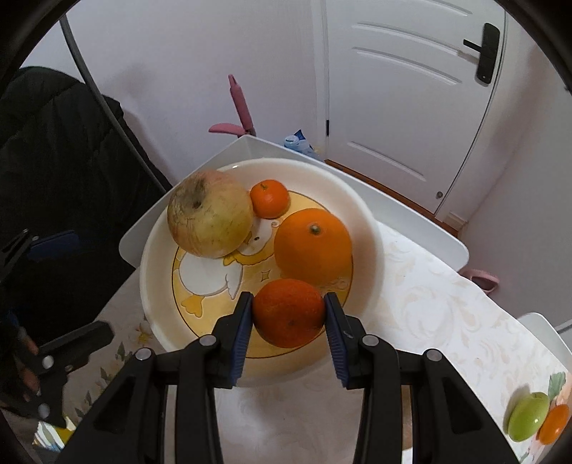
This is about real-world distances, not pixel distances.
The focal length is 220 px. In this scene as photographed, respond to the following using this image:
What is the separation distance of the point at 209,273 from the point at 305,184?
0.383 ft

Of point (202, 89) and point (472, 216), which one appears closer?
point (202, 89)

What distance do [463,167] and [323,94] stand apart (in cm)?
77.6

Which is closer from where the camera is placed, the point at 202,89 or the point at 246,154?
the point at 246,154

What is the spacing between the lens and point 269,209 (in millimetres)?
185

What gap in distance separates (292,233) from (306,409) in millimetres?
127

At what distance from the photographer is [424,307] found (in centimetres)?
15.0

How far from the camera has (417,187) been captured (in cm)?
101.1

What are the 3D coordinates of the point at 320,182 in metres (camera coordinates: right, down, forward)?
(0.030, -0.054, 0.188)

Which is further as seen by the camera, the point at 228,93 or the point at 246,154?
the point at 228,93

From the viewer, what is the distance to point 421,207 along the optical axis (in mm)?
1082

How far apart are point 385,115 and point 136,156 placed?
1003 millimetres

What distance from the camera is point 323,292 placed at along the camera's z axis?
16.1 centimetres

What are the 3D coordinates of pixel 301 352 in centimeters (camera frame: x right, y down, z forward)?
(1.0, 7.2, 13.4)

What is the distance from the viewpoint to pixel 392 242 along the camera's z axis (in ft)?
0.591

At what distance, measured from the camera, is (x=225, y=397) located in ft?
0.431

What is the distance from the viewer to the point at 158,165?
0.567 m

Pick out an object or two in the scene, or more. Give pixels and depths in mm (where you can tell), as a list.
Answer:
- large orange [314, 246]: 135 mm
- small tangerine [269, 198]: 180 mm
- green apple [528, 416]
- duck-patterned bowl [361, 214]: 163 mm
- big yellowish apple [209, 214]: 137 mm
- dark orange mandarin [289, 312]: 98 mm
